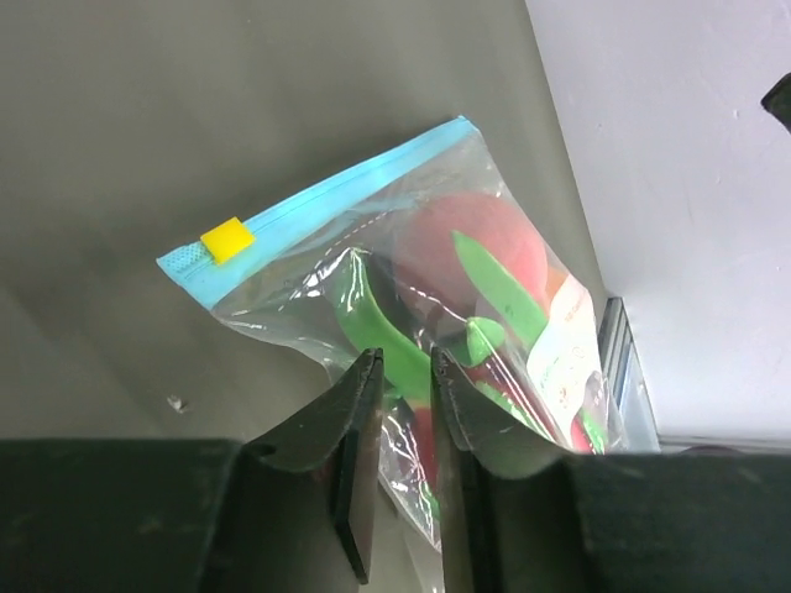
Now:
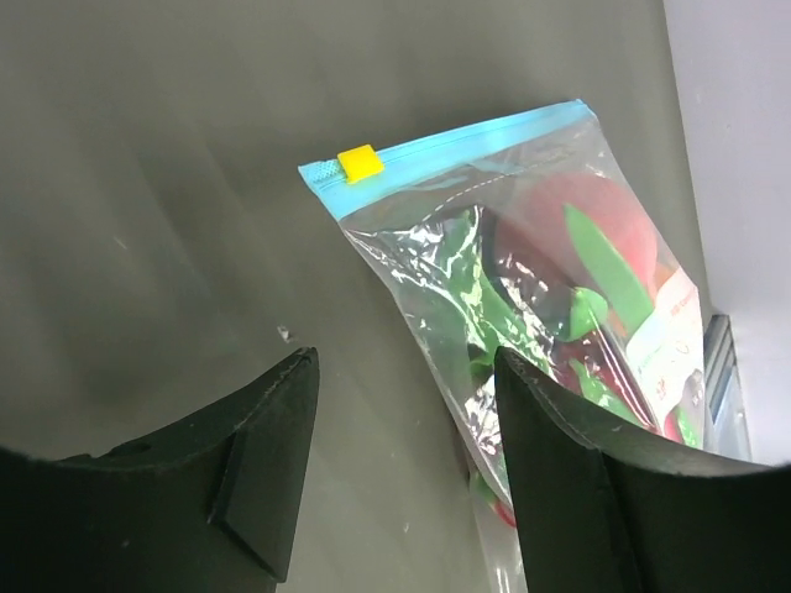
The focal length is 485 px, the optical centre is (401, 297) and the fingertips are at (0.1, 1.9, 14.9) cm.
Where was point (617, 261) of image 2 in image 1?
[508, 280]
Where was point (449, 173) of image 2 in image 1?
[328, 225]
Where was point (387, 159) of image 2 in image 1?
[258, 228]
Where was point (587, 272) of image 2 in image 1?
[481, 296]
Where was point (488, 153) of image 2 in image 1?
[369, 194]
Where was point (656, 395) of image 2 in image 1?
[560, 405]
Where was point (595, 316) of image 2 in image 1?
[490, 343]
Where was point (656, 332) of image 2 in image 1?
[553, 343]
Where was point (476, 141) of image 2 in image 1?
[355, 184]
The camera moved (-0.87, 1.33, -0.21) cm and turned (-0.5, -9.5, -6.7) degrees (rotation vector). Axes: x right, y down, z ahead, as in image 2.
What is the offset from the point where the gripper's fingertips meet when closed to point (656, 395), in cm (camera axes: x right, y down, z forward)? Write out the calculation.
In image 1: (560, 405)
Lens distortion: small
Corrected for the turn = (560, 405) rotated by (0.5, 9.5, 6.7) degrees = (640, 432)
Parallax in y = 432 − 395 = 37 px
Pixels from centre = 432 − 297 = 135 px
Depth = (focal length × move down − pixels from centre × move ahead) ÷ parallax = (485 × 1.33 − 135 × (-0.21)) ÷ 37 = (645.05 − (-28.35)) ÷ 37 = 673.4 ÷ 37 = 18.2 cm
Right of the camera = (x − centre x) × depth ÷ focal length = (656 − 401) × 18.2 ÷ 485 = 9.6 cm
Down from the camera = (y − centre y) × depth ÷ focal length = (395 − 297) × 18.2 ÷ 485 = 3.7 cm
From the fingertips = (right, down, depth) − fingertips = (9.6, 3.7, 18.2) − (0.1, 1.9, 14.9) = (9.5, 1.8, 3.3) cm
Between the fingers? no
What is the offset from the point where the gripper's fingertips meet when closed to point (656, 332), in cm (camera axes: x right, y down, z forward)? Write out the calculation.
In image 1: (553, 343)
Lens distortion: small
Corrected for the turn = (553, 343) rotated by (0.5, 9.5, 6.7) degrees = (640, 365)
Parallax in y = 365 − 332 = 33 px
Pixels from centre = 365 − 297 = 68 px
Depth = (focal length × move down − pixels from centre × move ahead) ÷ parallax = (485 × 1.33 − 68 × (-0.21)) ÷ 33 = (645.05 − (-14.28)) ÷ 33 = 659.33 ÷ 33 = 20.0 cm
Right of the camera = (x − centre x) × depth ÷ focal length = (656 − 401) × 20.0 ÷ 485 = 10.5 cm
Down from the camera = (y − centre y) × depth ÷ focal length = (332 − 297) × 20.0 ÷ 485 = 1.4 cm
From the fingertips = (right, down, depth) − fingertips = (10.5, 1.4, 20.0) − (0.1, 1.9, 14.9) = (10.4, -0.5, 5.1) cm
Between the fingers? no
